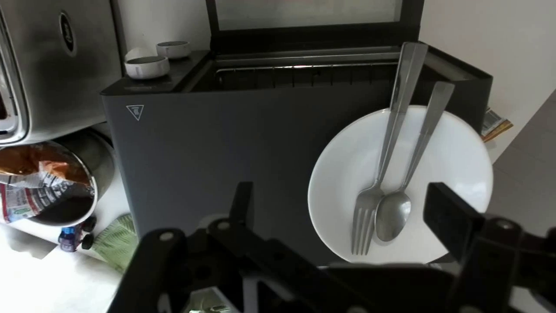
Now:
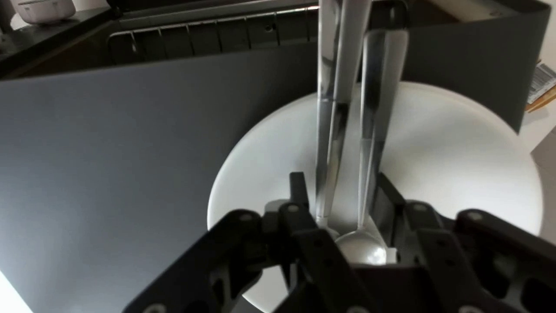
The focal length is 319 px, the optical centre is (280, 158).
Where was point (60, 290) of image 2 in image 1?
hidden
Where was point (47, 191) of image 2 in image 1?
[198, 163]
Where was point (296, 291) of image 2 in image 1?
on the gripper
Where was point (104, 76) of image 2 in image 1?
[263, 94]
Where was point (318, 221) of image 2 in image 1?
[375, 182]
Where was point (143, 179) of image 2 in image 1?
[265, 157]
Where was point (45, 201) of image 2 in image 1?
[194, 170]
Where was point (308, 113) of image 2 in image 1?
[378, 120]
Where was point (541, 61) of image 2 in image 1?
[490, 109]
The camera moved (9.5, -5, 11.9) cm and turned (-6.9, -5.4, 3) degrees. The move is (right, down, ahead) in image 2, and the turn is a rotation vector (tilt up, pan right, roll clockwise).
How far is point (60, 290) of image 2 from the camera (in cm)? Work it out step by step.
Same point in image 1: hidden, so can't triangulate
Depth ≈ 24.9 cm
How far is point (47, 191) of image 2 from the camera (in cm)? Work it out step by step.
Same point in image 1: (198, 163)
Lens distortion: small
With the camera's turn undone = (198, 163) rotated by (6.9, 5.4, -3) degrees = (228, 128)
Shift in x = 228 − 47 = 181 px
Pixels from centre = 228 − 280 = -52 px
Depth = (focal length × move right − pixels from centre × move ahead) ÷ shift = (319 × 9.5 − (-52) × 11.9) ÷ 181 = (3030.5 − (-618.8)) ÷ 181 = 3649.3 ÷ 181 = 20.2 cm
